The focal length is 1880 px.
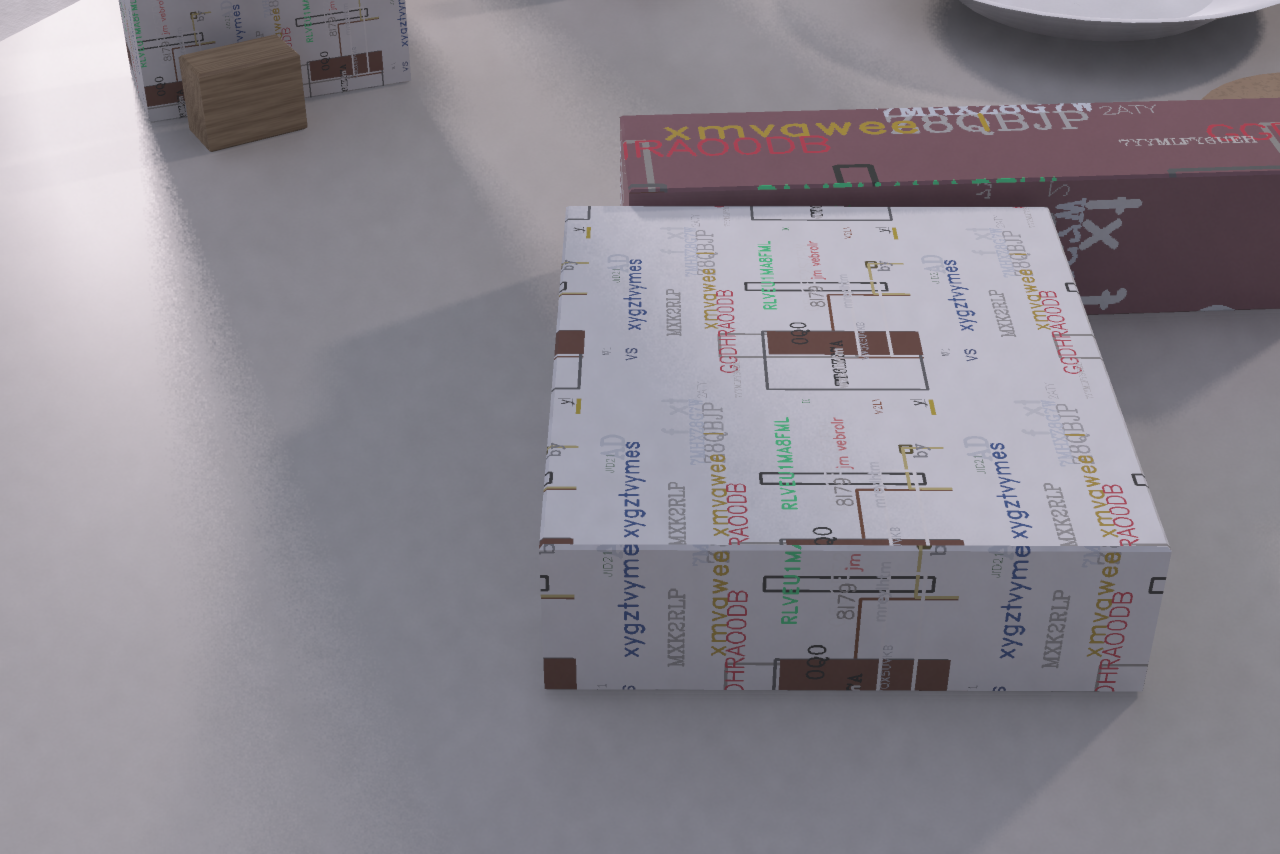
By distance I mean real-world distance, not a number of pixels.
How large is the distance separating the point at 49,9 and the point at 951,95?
7.279 feet

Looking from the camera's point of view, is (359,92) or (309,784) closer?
(309,784)

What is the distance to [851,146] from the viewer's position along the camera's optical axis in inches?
20.05

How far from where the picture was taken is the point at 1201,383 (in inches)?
19.40

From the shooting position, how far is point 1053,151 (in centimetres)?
50.7

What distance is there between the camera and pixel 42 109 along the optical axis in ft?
2.06

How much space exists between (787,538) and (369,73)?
0.32 m

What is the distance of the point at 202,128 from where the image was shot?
0.60 meters

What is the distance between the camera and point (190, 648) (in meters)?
0.41

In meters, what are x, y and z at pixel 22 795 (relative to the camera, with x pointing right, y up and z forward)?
(-0.123, -0.073, 0.373)

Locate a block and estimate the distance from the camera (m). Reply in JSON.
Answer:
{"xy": [243, 92], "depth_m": 0.596}

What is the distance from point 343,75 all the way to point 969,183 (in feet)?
0.79

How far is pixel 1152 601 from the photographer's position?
38.1 centimetres

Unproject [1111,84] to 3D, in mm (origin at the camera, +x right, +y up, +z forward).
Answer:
(162, 117, 643)

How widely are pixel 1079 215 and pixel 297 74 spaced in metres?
0.26

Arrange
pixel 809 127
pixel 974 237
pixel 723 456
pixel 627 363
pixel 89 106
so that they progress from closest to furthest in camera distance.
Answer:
pixel 723 456
pixel 627 363
pixel 974 237
pixel 809 127
pixel 89 106

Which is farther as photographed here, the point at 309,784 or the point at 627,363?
the point at 627,363

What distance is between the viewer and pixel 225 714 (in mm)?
391
